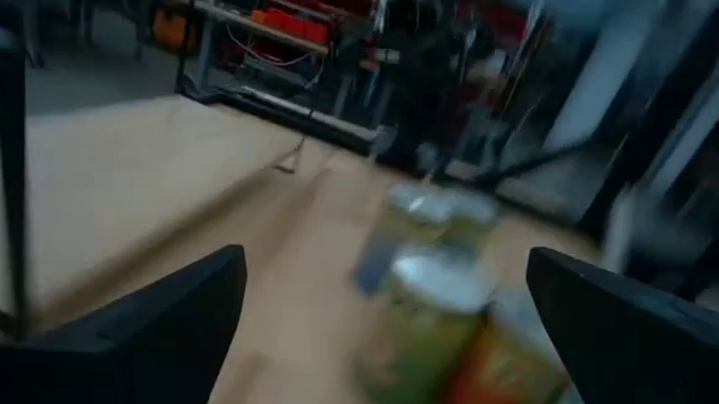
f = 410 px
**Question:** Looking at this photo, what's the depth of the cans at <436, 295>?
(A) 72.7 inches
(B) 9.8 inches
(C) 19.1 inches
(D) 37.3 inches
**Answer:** (B) 9.8 inches

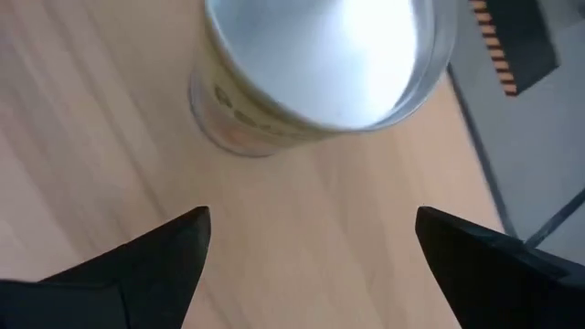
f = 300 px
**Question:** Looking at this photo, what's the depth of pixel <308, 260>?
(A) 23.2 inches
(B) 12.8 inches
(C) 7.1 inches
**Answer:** (C) 7.1 inches

